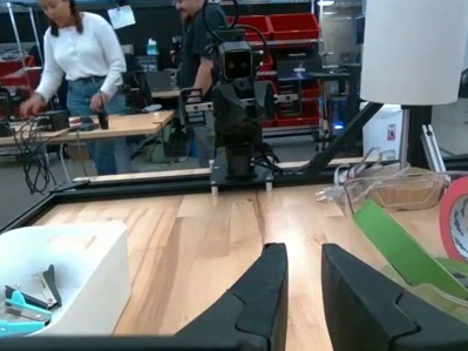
- Fingertips to the white tray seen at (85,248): how far, in m? No need to be exact. Just the number.
= 0.40
